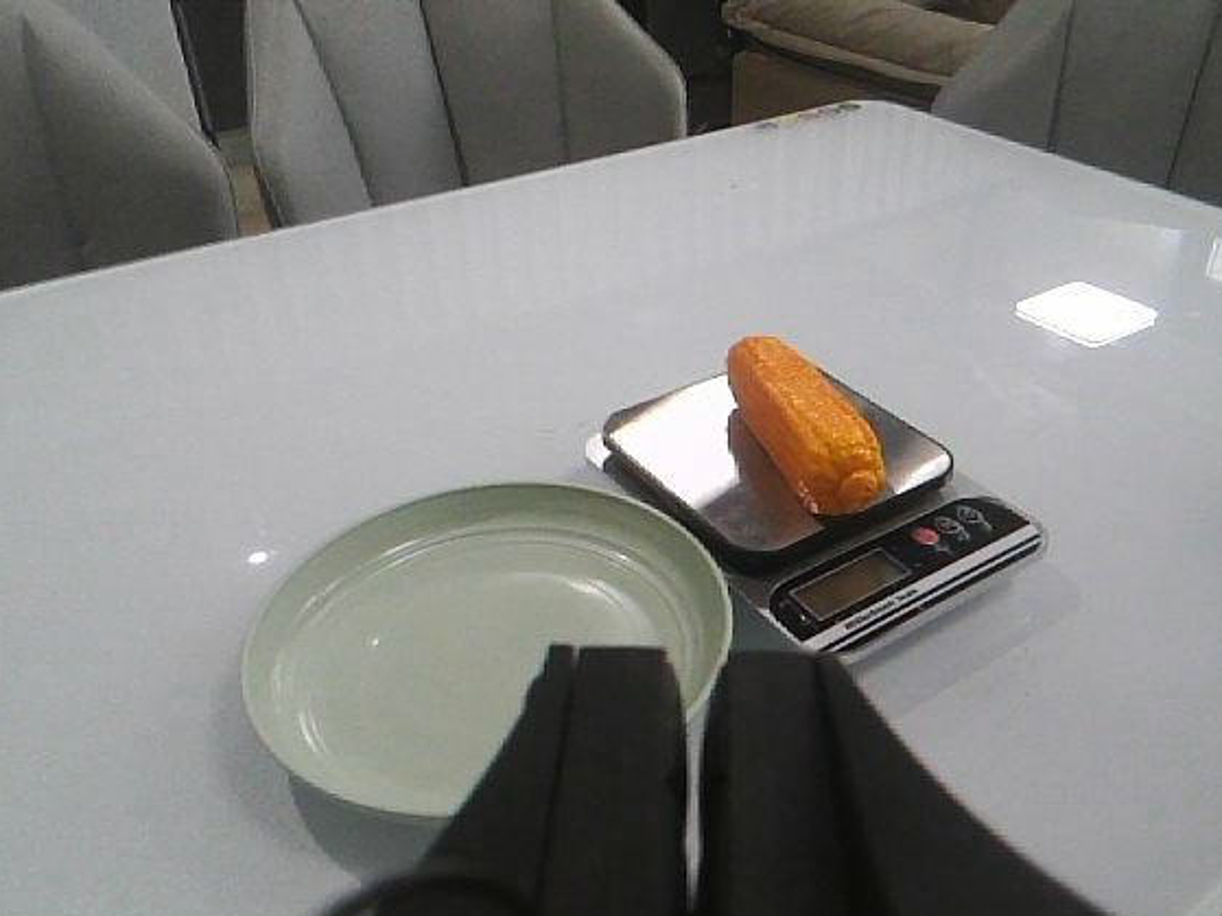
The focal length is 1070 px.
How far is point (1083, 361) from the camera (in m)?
0.687
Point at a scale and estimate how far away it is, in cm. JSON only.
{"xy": [851, 580], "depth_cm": 47.4}
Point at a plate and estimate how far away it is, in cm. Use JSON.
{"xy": [398, 646], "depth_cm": 46.4}
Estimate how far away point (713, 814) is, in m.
0.090
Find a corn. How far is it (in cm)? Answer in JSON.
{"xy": [812, 431], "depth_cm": 47.9}
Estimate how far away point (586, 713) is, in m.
0.099
